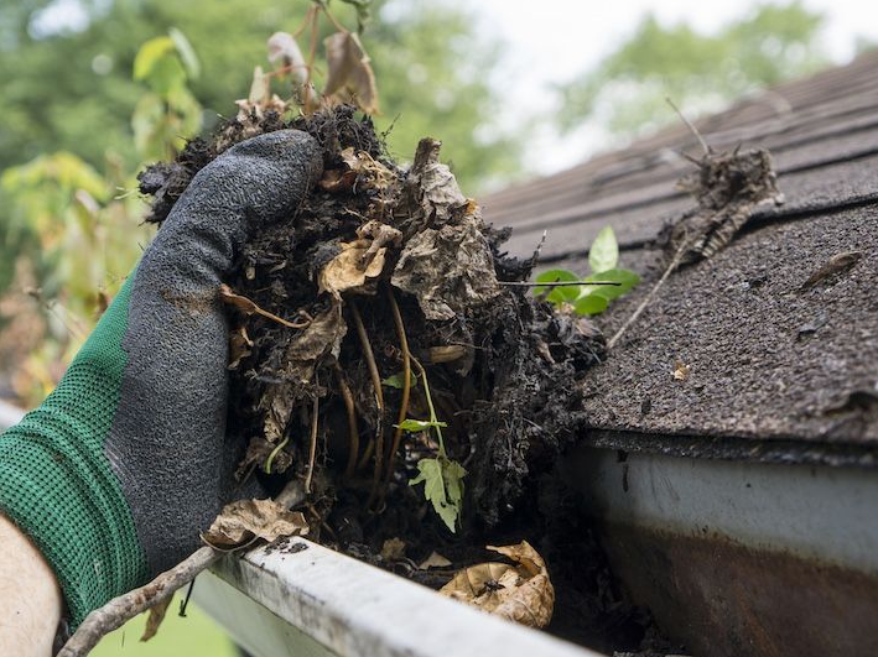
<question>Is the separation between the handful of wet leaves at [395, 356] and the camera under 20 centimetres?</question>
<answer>no</answer>
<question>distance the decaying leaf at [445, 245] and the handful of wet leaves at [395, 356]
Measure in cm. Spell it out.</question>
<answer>five centimetres</answer>
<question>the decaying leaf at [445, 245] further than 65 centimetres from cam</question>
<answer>no</answer>
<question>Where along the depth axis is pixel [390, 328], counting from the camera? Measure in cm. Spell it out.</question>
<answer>forty centimetres</answer>
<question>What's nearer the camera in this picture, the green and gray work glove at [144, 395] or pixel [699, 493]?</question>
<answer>pixel [699, 493]</answer>
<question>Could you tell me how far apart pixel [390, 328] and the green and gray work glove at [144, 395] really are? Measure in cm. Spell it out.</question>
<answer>nine centimetres</answer>
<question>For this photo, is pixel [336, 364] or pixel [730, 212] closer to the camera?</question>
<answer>pixel [336, 364]</answer>
